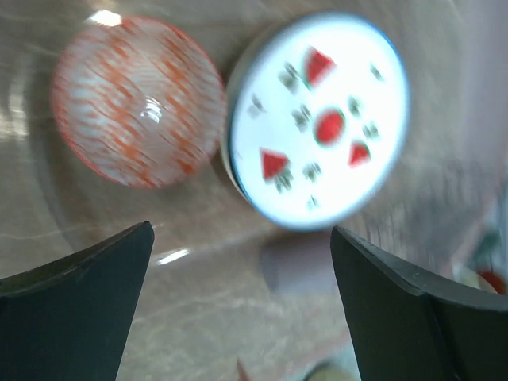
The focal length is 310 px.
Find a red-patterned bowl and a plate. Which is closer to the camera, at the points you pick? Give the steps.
Red-patterned bowl: pixel (168, 126), depth ≈ 24.1 cm
Plate: pixel (320, 111), depth ≈ 30.7 cm
Compare the depths: 24.1 < 30.7
Closer to the camera: red-patterned bowl
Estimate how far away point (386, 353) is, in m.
0.085
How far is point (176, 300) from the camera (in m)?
0.372
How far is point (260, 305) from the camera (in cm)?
44.3
